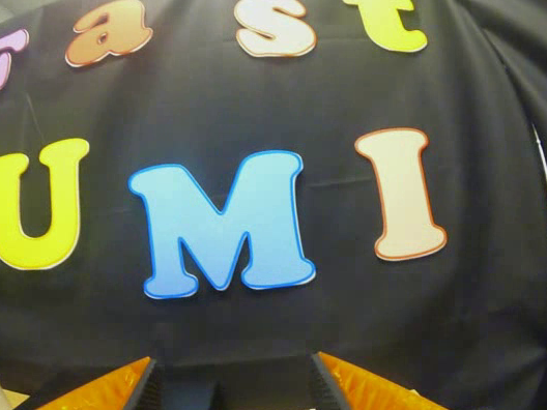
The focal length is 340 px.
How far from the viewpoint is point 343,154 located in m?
0.657

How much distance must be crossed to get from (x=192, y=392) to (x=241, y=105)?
624 mm

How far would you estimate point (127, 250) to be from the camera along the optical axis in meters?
0.623

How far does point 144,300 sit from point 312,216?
39.4 centimetres

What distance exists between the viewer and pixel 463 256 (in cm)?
65.2

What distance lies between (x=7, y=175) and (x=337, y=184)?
0.747m

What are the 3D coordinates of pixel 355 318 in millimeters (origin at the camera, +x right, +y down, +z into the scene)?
(177, 262, 638)

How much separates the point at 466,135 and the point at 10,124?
43.18 inches

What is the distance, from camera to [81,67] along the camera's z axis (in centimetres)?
63.4

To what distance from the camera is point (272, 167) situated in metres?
0.647

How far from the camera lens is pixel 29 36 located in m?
0.629

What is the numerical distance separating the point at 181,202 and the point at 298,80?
1.255 feet

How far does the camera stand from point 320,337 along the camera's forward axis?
633 millimetres

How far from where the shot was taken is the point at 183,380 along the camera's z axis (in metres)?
0.498

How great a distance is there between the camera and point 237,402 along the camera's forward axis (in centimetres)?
61.9

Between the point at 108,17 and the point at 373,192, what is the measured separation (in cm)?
81.2

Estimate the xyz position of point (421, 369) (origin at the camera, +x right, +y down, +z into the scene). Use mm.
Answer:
(365, 424, 637)

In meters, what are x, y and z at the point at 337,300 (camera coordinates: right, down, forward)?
(0.134, 0.217, 0.639)
